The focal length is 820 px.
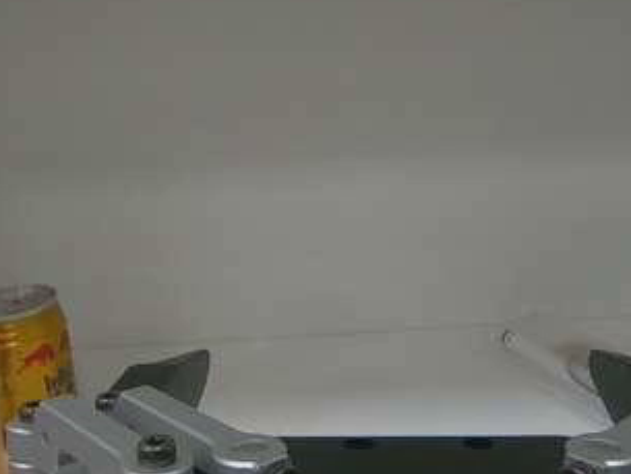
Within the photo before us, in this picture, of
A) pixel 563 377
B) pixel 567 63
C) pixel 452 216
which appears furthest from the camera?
pixel 452 216

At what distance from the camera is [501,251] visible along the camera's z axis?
2.101ft

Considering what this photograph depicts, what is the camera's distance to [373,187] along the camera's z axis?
2.057 feet

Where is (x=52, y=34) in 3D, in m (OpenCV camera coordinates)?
(-0.192, -0.149, 0.597)

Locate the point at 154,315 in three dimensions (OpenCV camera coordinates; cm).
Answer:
(-12.8, 6.2, 66.6)

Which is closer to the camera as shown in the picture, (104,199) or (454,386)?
(454,386)

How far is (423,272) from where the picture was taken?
647mm

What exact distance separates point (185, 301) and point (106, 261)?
0.069 m

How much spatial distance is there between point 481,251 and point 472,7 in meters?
0.190

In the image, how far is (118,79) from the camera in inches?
23.89

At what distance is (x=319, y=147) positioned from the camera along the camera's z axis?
2.030 ft

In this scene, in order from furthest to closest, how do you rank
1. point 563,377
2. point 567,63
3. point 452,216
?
point 452,216 → point 567,63 → point 563,377

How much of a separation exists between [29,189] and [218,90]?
166 millimetres

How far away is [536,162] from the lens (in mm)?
617

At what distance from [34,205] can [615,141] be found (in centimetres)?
45.0

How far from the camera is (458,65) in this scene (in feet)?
1.952

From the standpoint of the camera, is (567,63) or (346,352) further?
(346,352)

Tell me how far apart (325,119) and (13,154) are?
23.9cm

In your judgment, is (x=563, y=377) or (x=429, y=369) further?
(x=429, y=369)

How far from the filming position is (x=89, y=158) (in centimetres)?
62.6

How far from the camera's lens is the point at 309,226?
2.094 ft

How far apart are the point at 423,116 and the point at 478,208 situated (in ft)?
0.279

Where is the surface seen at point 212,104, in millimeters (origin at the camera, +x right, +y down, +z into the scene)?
(-77, -100, 610)
